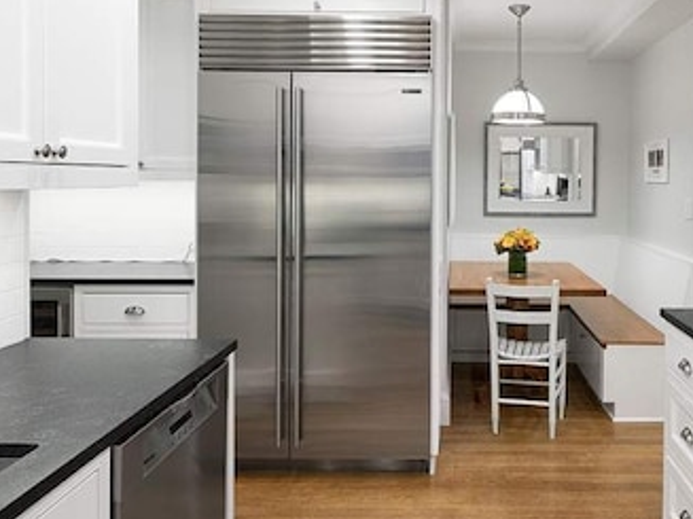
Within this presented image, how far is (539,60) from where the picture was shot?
235 inches

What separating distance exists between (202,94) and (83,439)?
232 cm

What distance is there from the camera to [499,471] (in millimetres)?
3639

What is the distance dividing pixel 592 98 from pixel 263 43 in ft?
11.4

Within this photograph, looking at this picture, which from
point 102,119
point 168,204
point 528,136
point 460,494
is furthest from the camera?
point 528,136

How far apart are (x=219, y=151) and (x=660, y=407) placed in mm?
2777

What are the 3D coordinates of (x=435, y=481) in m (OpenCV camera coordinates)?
(0.42, 1.01, 3.56)

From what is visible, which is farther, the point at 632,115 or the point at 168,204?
the point at 632,115

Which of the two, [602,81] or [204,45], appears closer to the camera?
[204,45]

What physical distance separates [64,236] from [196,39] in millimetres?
1413

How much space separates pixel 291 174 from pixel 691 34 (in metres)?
2.69

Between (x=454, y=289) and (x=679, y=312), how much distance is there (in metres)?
2.11

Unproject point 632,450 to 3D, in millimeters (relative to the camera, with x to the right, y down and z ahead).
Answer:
(1455, 971, 3784)

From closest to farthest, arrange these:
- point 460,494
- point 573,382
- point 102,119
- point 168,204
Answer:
point 102,119 < point 460,494 < point 168,204 < point 573,382

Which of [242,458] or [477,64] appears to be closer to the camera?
[242,458]

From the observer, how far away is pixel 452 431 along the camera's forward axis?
167 inches

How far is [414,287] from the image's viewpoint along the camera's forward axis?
3524 mm

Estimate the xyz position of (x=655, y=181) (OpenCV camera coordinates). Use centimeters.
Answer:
(221, -55, 514)

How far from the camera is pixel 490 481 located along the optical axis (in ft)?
11.6

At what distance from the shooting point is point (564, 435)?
4.06 m

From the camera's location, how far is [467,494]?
3.41 metres

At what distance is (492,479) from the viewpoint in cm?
354

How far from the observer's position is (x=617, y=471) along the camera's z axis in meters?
3.54
